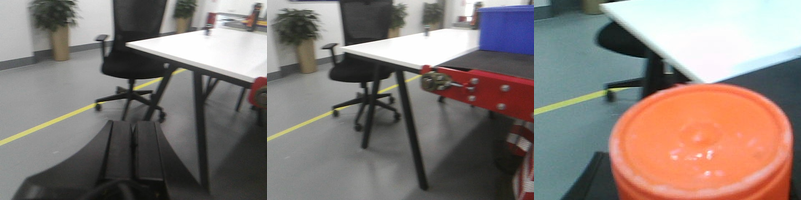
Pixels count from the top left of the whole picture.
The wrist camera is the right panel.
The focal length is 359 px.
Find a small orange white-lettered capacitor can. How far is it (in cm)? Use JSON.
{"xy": [701, 147], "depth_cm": 8.7}
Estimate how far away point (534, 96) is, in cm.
236.4
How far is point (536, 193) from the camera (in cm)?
163.1
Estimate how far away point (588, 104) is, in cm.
228.6
